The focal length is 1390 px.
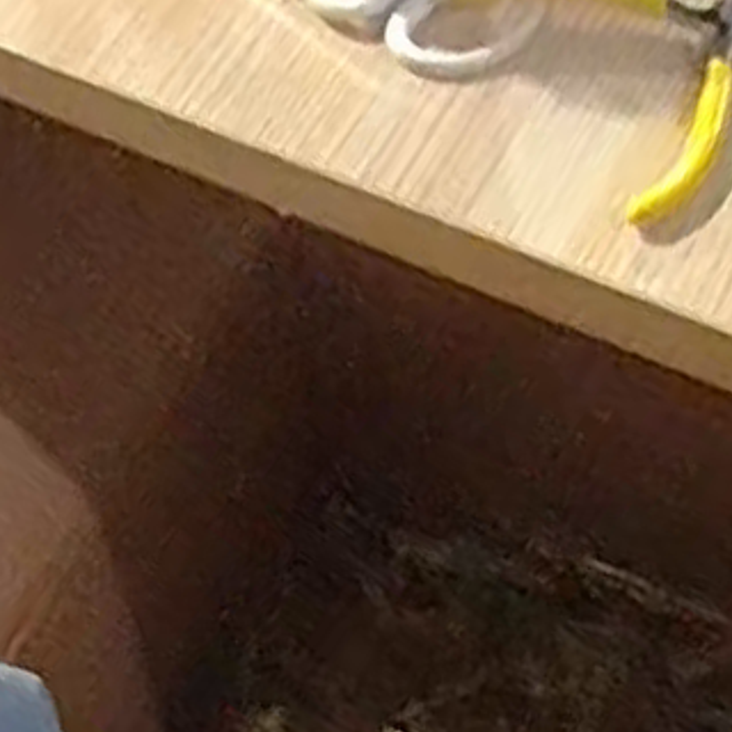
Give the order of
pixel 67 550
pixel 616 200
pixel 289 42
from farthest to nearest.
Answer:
pixel 67 550
pixel 289 42
pixel 616 200

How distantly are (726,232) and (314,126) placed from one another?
0.12m

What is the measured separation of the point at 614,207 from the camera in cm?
39.8

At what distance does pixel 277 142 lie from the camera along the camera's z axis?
1.390ft

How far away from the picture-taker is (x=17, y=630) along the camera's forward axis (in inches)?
25.44

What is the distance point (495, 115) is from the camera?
42.1cm

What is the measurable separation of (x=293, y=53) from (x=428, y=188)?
2.74 inches

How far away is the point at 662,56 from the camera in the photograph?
430mm

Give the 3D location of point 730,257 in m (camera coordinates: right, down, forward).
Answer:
(0.101, -0.030, 0.388)

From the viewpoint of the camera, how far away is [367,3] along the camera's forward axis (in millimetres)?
440

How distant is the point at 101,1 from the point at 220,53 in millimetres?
47

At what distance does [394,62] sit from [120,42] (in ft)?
0.29

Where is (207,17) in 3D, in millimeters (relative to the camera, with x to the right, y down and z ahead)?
(-50, -109, 446)

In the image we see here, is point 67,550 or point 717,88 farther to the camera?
point 67,550

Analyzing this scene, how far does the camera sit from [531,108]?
421 mm

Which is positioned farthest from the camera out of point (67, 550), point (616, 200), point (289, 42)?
point (67, 550)

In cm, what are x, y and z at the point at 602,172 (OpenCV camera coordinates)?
(6.8, -5.6, 40.5)

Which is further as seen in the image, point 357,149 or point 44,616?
point 44,616

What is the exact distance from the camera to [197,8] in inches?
17.60

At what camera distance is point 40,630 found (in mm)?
679

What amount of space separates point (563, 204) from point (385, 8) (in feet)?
0.30

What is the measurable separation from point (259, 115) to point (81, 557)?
33.0 cm
